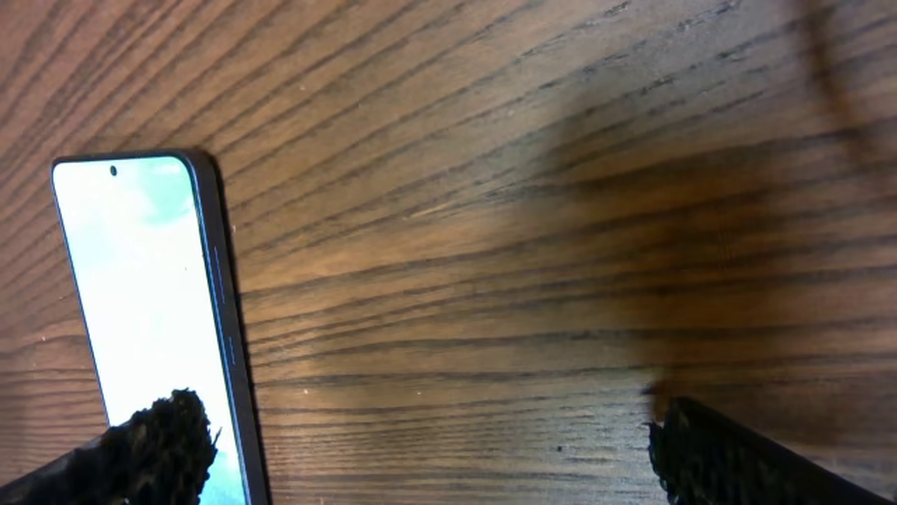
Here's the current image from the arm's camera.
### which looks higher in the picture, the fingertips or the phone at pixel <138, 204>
the phone at pixel <138, 204>

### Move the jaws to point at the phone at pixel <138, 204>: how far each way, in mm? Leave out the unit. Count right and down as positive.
-100, -24

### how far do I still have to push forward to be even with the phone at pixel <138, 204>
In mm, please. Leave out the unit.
68

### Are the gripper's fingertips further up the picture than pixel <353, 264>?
no

